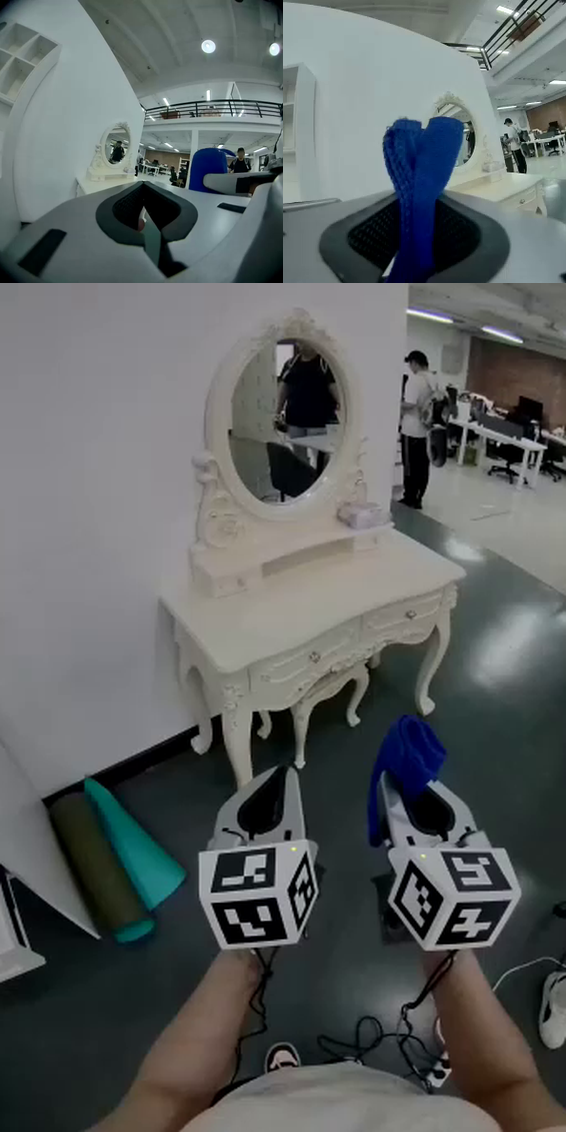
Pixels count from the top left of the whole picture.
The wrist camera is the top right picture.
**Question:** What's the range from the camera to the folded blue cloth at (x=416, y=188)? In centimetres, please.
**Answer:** approximately 8.8 centimetres

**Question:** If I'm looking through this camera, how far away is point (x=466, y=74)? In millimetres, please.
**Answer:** approximately 1354 millimetres

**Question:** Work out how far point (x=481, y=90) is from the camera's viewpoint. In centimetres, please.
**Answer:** approximately 138.5 centimetres

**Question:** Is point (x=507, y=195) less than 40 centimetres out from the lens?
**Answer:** no

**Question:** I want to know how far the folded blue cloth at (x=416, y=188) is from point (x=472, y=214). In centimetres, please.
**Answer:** approximately 3.6 centimetres

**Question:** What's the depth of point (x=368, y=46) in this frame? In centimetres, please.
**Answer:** approximately 110.1 centimetres

